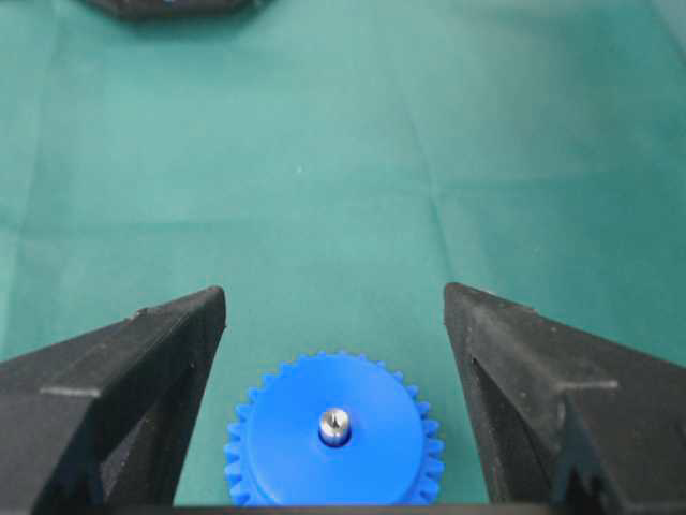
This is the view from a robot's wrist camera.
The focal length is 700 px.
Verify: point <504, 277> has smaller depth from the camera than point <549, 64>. Yes.
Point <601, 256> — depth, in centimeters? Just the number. 38.3
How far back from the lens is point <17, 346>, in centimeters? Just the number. 35.1
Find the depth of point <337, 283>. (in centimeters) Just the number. 37.2
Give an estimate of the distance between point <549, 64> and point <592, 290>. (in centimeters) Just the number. 18.1
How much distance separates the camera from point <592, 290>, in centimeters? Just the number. 37.0
